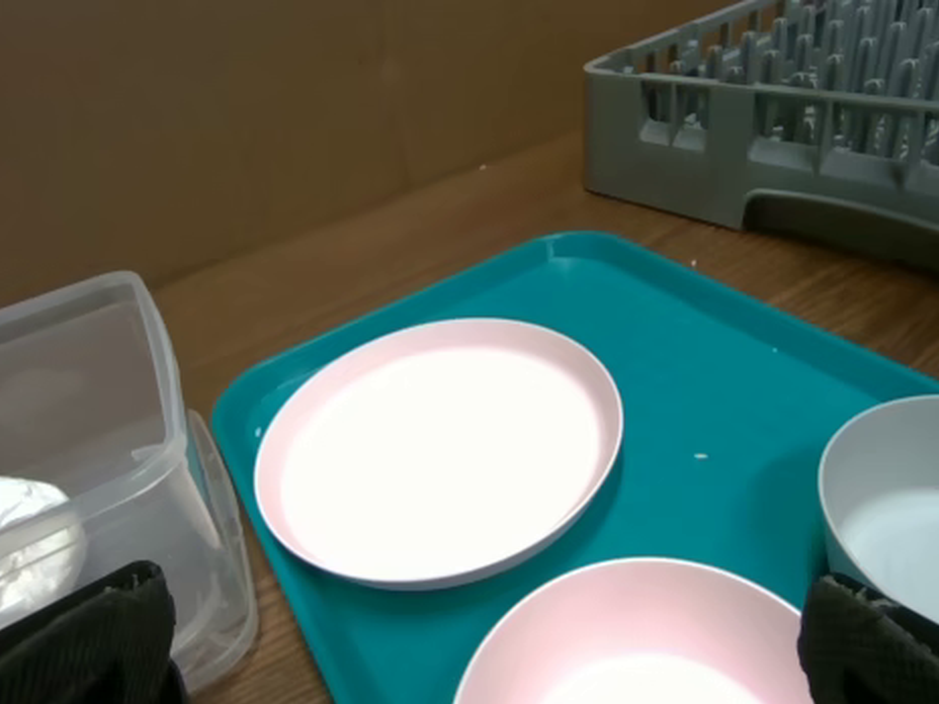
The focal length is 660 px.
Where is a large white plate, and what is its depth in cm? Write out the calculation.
Location: (440, 446)
Edges: (257, 500), (620, 409)
Apparent size = sqrt((620 - 257)^2 + (500 - 409)^2) = 374 px
True size: about 18.3 cm
Distance from the camera = focal length * true size / apparent size = 660 * 18.3 / 374 = 32.3 cm
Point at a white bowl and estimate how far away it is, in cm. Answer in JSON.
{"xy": [646, 644], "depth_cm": 22.7}
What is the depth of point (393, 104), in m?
0.614
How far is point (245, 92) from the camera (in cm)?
54.3
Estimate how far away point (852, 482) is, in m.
0.266
